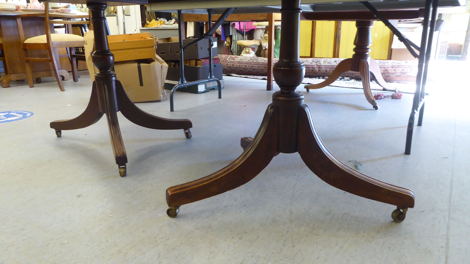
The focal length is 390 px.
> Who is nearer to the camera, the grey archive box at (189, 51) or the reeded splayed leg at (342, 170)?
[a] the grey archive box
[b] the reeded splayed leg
[b]
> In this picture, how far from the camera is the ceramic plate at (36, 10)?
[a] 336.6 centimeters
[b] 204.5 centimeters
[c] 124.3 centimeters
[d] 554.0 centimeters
[a]
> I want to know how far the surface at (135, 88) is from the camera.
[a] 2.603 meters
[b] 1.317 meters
[a]
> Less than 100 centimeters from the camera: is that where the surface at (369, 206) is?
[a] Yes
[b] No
[b]
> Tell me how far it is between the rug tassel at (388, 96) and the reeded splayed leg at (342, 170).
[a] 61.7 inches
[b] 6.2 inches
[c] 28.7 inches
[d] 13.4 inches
[a]
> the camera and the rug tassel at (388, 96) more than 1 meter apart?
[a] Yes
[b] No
[a]
